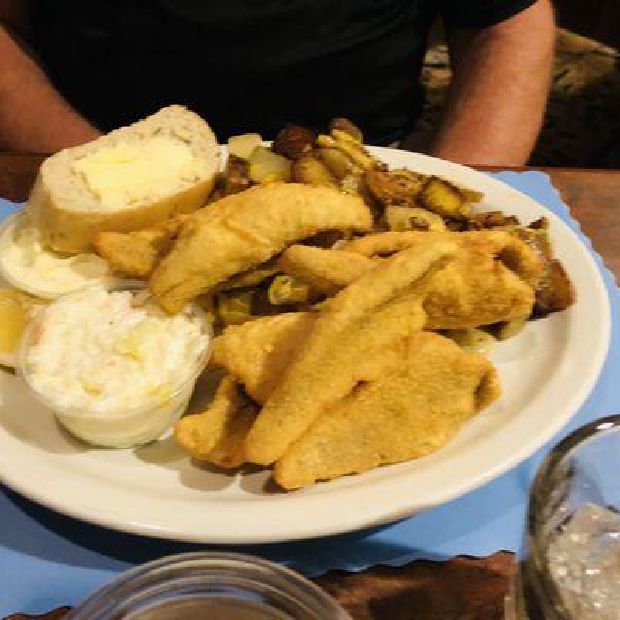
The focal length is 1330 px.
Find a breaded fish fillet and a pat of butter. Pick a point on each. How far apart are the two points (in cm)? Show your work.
Breaded fish fillet: pixel (454, 281), depth ≈ 54.9 cm
Pat of butter: pixel (138, 171), depth ≈ 65.1 cm
Offset across the image ≈ 15.4 cm
Depth offset = 65.1 - 54.9 = 10.2 cm
Straight-line distance = √(offset across the image² + depth offset²) = √(15.4² + 10.2²) = 18.5 cm
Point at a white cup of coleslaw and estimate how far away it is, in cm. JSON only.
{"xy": [113, 363], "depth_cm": 54.1}
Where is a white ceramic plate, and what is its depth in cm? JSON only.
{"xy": [247, 493], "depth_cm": 51.9}
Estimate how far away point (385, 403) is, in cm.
52.2
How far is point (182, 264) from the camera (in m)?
0.57
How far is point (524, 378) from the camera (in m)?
0.57
